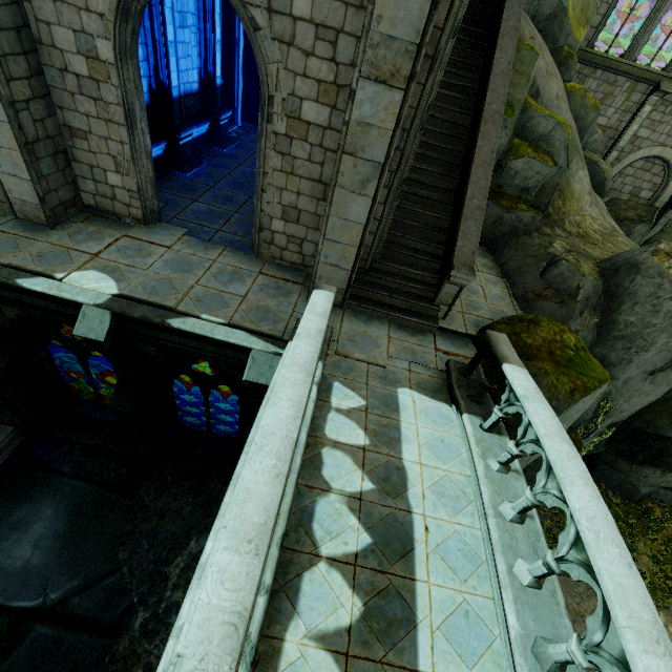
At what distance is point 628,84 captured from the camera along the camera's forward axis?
16453mm

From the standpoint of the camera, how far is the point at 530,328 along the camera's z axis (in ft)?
23.8

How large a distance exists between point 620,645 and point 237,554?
3074 mm

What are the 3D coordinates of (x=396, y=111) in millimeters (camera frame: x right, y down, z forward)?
(909, -3375, 5059)

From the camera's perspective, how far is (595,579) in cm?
294

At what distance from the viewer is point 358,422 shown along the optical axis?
523 cm

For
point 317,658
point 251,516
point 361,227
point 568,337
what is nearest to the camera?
point 251,516

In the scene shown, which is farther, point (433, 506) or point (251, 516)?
point (433, 506)

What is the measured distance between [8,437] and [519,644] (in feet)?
43.4

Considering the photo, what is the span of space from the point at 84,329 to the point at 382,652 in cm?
663

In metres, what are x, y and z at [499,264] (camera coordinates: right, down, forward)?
(5.21, -2.29, 10.72)

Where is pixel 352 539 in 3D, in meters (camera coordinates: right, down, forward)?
(0.19, 2.36, 3.91)

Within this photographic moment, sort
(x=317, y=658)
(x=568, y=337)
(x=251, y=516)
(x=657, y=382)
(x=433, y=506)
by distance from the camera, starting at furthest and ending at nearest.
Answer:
(x=657, y=382) → (x=568, y=337) → (x=433, y=506) → (x=317, y=658) → (x=251, y=516)

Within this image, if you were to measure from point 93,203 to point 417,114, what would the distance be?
755 cm

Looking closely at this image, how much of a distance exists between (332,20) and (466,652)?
8.46m

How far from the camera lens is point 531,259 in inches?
404

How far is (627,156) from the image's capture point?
18.3 metres

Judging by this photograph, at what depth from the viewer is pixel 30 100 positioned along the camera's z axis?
625cm

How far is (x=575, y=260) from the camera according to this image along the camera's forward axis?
29.9 feet

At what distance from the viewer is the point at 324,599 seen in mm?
3434

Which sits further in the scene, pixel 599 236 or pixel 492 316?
pixel 599 236

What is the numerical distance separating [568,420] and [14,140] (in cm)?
1233

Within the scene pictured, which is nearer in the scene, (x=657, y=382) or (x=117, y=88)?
(x=117, y=88)
